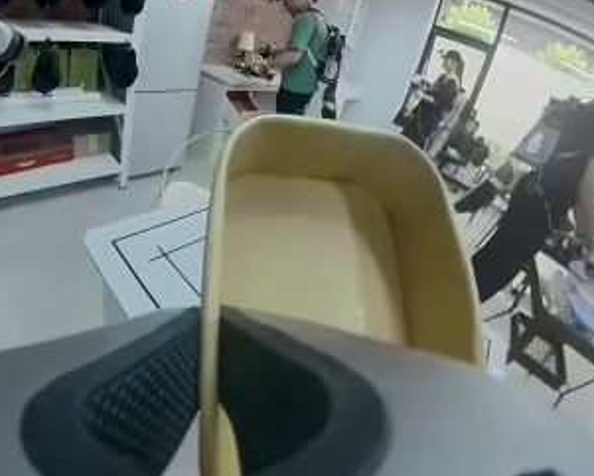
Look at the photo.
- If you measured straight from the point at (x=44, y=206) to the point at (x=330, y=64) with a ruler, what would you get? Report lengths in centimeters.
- 218.6 cm
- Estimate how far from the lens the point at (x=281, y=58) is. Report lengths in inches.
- 73.5 in
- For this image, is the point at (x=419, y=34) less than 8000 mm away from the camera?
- Yes
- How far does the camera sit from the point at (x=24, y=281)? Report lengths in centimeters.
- 105.0 cm
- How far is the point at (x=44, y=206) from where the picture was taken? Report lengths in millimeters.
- 1363 mm
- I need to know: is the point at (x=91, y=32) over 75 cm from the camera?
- Yes
